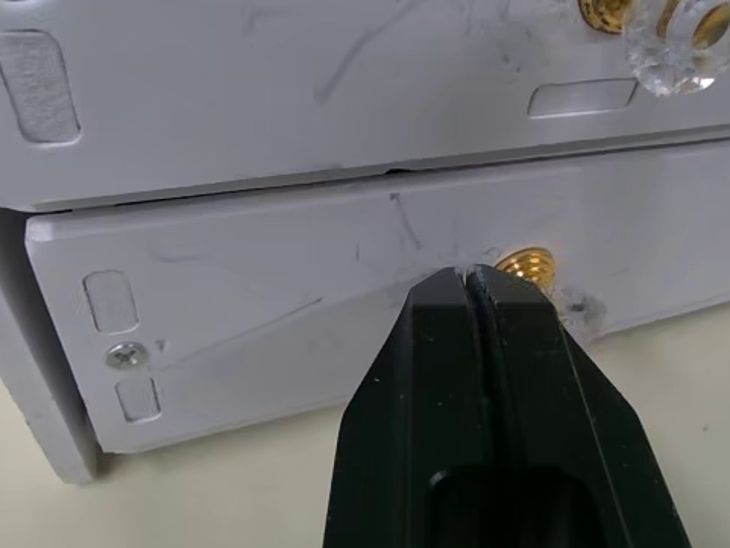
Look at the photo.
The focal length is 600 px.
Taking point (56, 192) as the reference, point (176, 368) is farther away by three centimetres.
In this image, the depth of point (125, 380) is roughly ten centimetres.
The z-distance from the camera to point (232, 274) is nine centimetres.
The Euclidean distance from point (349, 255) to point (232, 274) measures two centimetres.
